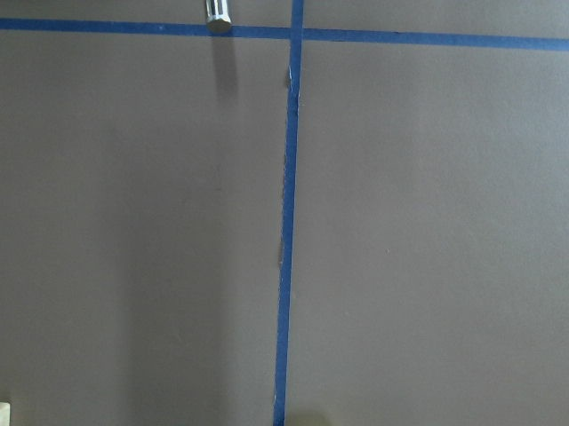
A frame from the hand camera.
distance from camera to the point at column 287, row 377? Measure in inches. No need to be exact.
Approximately 14 inches.
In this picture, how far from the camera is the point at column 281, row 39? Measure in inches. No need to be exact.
Approximately 14 inches.
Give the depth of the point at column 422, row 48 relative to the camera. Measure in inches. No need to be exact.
Approximately 14 inches.
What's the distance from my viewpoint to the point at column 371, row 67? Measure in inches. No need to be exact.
Approximately 14 inches.
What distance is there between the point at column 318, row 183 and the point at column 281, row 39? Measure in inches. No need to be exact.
Approximately 5 inches.
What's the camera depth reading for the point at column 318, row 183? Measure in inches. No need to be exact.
Approximately 14 inches.
